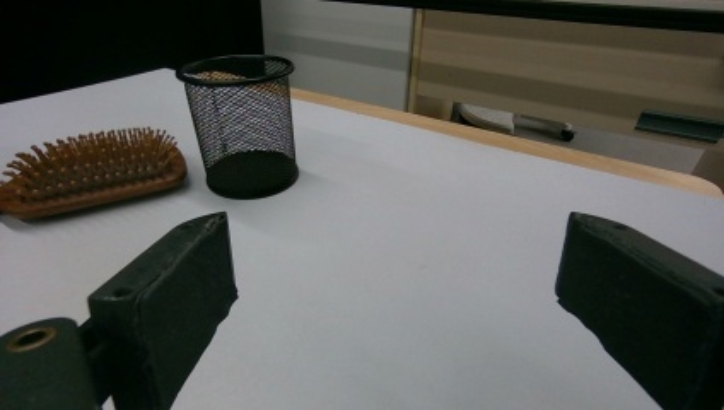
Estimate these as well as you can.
Question: Is the left half of the image free of the cup? Format: JSON
Answer: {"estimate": "no"}

Question: Seen from the camera, is the motion right or left when the hand shifts sideways from where the hairbrush is to where the cup is? Format: JSON
Answer: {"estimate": "right"}

Question: Looking at a transparency of this image from the side where it reads correctly, is the hairbrush to the left or right? Format: JSON
Answer: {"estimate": "left"}

Question: Reading the photo row by row from the top, which of the cup or the hairbrush would you reach first? Format: JSON
Answer: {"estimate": "the cup"}

Question: Once the picture is rotated 180 degrees, which would have the larger top-origin y pixel value, the hairbrush or the cup? Format: JSON
Answer: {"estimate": "the cup"}

